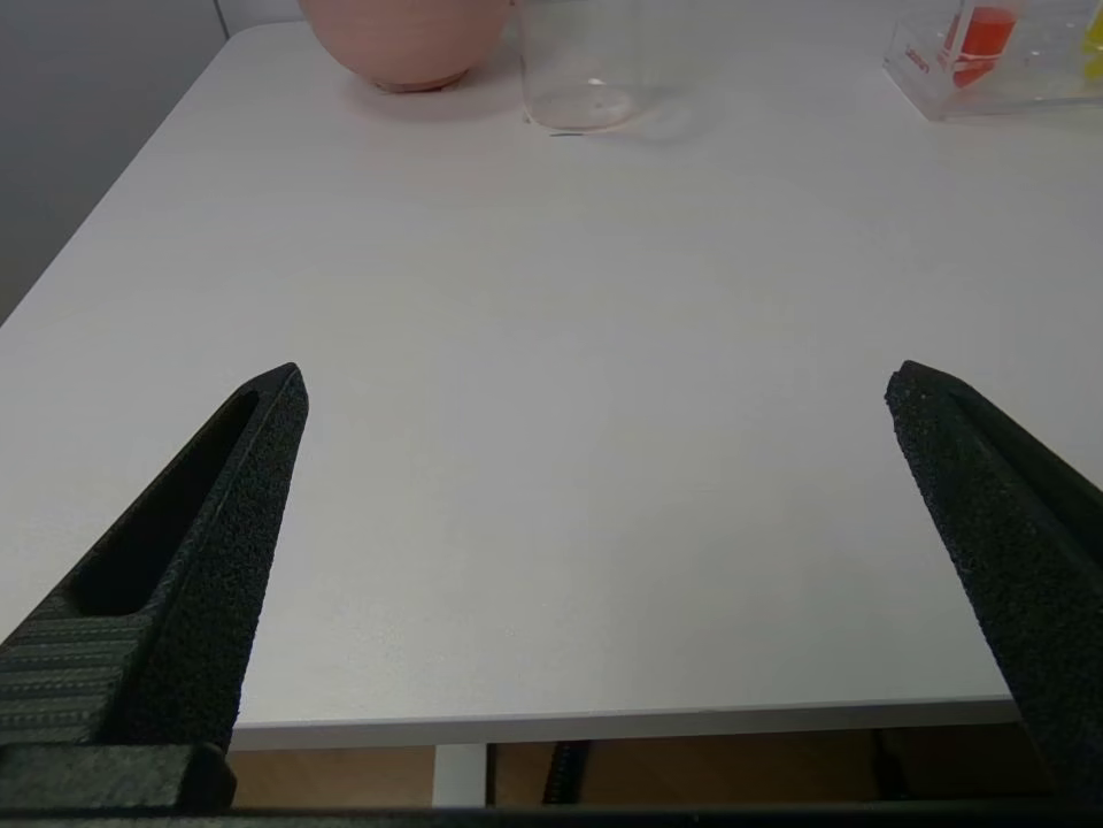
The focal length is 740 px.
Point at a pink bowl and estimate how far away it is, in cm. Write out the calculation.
Pixel: (410, 44)
Endpoints: (324, 46), (494, 46)
Apparent span = 494 − 324 = 170 px
Real span ≈ 10.9 cm
Distance from the camera = focal length × real span ÷ apparent span = 740 × 10.9 ÷ 170 = 47.4 cm
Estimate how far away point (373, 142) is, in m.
0.455
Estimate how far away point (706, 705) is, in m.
0.213
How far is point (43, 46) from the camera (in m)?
0.651
